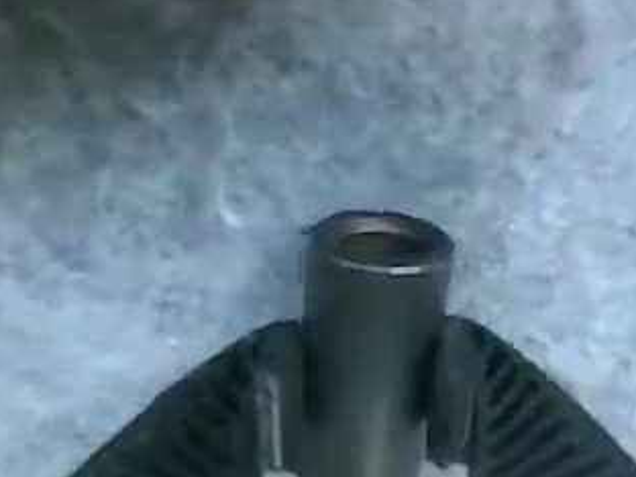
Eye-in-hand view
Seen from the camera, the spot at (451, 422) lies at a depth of 11 cm.
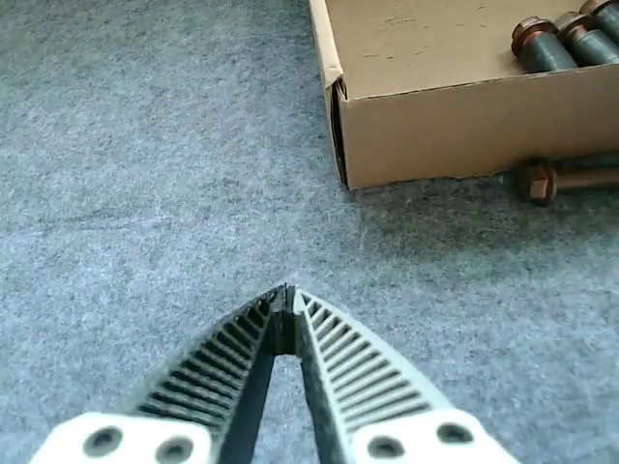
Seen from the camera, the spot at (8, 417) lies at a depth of 17 cm.
